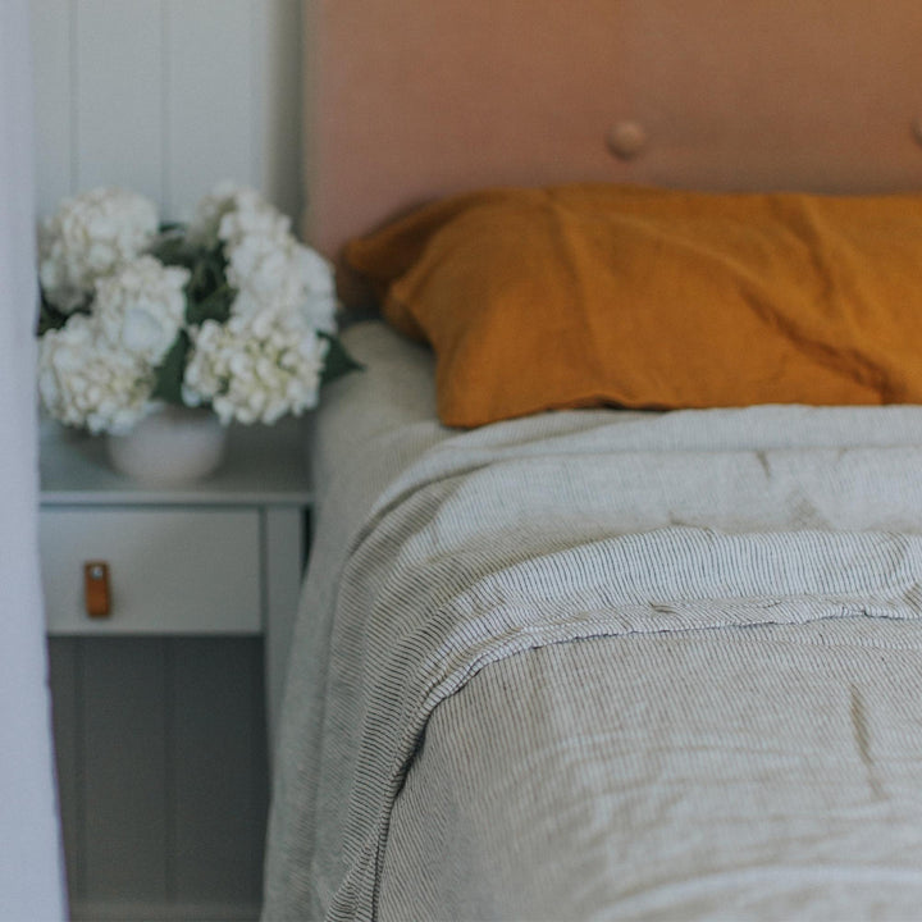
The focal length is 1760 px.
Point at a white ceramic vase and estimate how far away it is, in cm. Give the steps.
Pixel: (169, 447)
Edge pixels: (109, 459), (226, 436)
Apparent span = sqrt((226 - 109)**2 + (459 - 436)**2) = 119 px
Real span ~ 15.3 cm
Distance from the camera = focal length * real span / apparent span = 1760 * 15.3 / 119 = 226.3 cm
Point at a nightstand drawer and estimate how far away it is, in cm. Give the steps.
Pixel: (153, 569)
Edge pixels: (42, 564), (260, 574)
Apparent span = sqrt((260 - 42)**2 + (574 - 564)**2) = 218 px
Real span ~ 27.8 cm
Distance from the camera = focal length * real span / apparent span = 1760 * 27.8 / 218 = 224.4 cm
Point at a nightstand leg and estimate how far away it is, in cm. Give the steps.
Pixel: (281, 598)
Edge pixels: (270, 765), (286, 506)
Apparent span = sqrt((286 - 270)**2 + (765 - 506)**2) = 259 px
Real span ~ 33.4 cm
Distance from the camera = focal length * real span / apparent span = 1760 * 33.4 / 259 = 227.0 cm
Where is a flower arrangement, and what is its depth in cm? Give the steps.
Pixel: (182, 313)
Edge pixels: (41, 302), (333, 320)
Apparent span = sqrt((333 - 41)**2 + (320 - 302)**2) = 293 px
Real span ~ 36.4 cm
Distance from the camera = focal length * real span / apparent span = 1760 * 36.4 / 293 = 218.6 cm
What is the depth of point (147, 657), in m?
2.58
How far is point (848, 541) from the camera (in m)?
1.59
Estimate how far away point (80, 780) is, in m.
2.59
